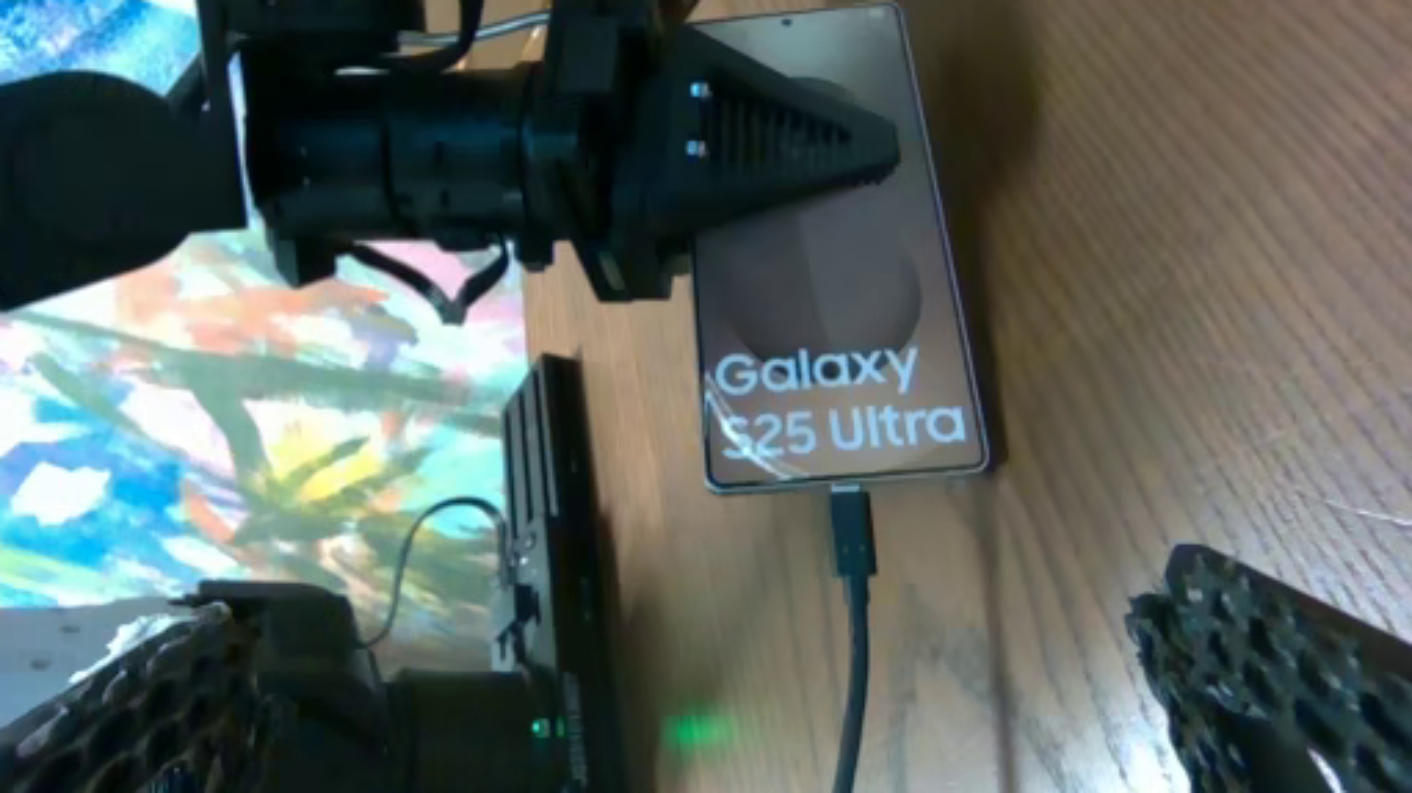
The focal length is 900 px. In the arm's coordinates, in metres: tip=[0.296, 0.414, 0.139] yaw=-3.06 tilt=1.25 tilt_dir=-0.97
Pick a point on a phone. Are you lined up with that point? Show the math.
Phone: at (838, 374)
Going straight down, the gripper lands at: (1331, 745)
Error right in the picture ≈ -0.076 m
Error up in the picture ≈ 0.099 m
Picture right, in the arm's axes = (cos(yaw), sin(yaw)) = (cos(-3.06), sin(-3.06)) = (-0.997, -0.082)
Picture up, in the arm's axes = (-sin(yaw), cos(yaw)) = (0.082, -0.997)
Move = error right × picture right + error up × picture up = -0.076 × (-0.997, -0.082) + 0.099 × (0.082, -0.997) = (0.084, -0.092) m
Goal = tip + move = (0.296, 0.414) + (0.084, -0.092) = (0.380, 0.322) m
Distance to move = √(0.084² + (-0.092)²) = 0.125 m
Lined up (within 0.02 m)? 0.125 ≥ 0.02, so no
